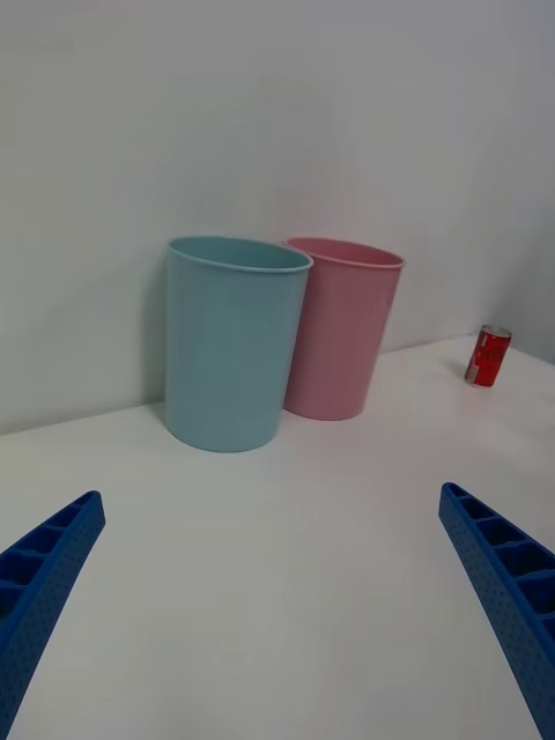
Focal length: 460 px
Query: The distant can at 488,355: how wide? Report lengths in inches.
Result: About 2.1 inches.
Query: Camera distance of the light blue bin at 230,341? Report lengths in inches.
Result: About 18.5 inches.
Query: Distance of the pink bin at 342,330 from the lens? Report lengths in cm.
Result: About 57.7 centimeters.
